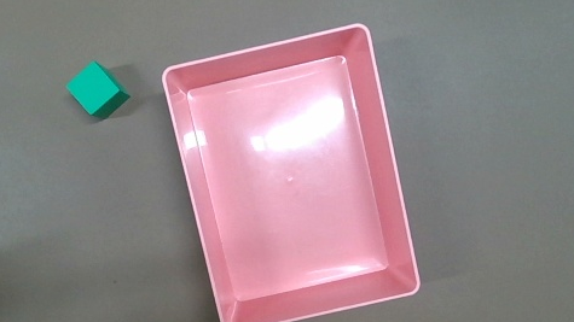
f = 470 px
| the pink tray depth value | 55 centimeters |
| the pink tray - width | 24 centimeters |
